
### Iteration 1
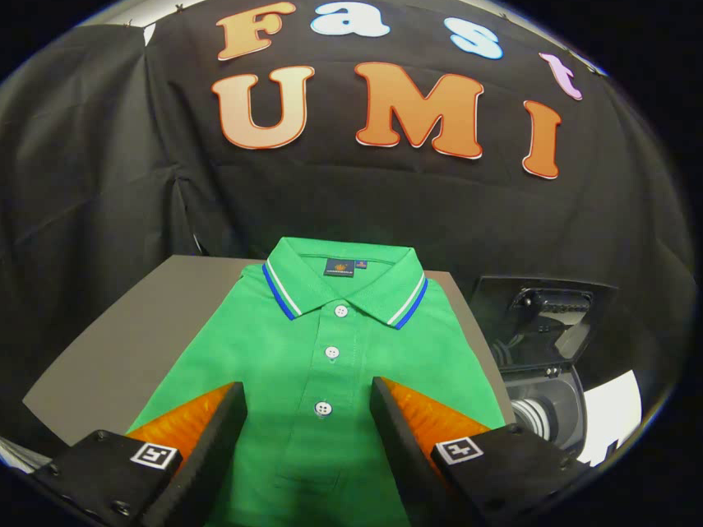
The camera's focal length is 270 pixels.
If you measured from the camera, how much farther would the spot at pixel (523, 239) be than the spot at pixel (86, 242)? about 35.2 cm

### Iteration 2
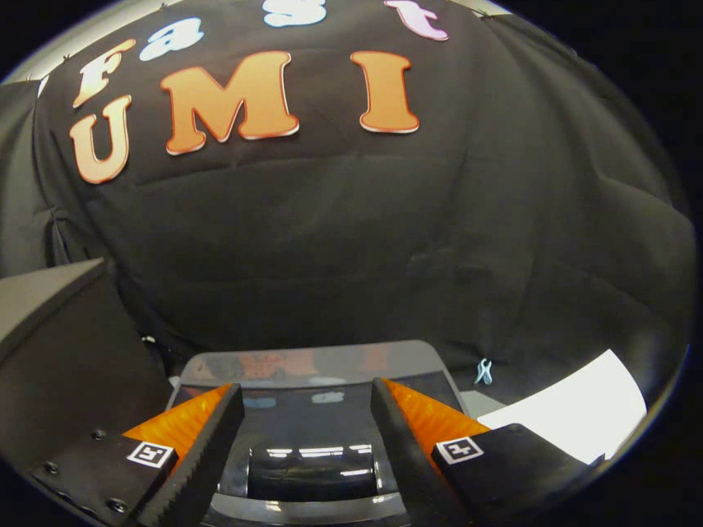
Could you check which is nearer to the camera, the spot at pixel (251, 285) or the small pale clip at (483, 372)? the spot at pixel (251, 285)
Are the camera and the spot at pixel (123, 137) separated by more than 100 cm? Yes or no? no
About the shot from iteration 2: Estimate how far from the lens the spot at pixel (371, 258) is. about 77.9 cm
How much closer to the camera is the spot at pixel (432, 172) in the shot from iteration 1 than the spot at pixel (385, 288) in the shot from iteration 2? 12.6 cm
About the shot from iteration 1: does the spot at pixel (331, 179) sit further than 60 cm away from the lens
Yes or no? yes
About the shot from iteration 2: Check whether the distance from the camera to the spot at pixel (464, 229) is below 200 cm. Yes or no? yes
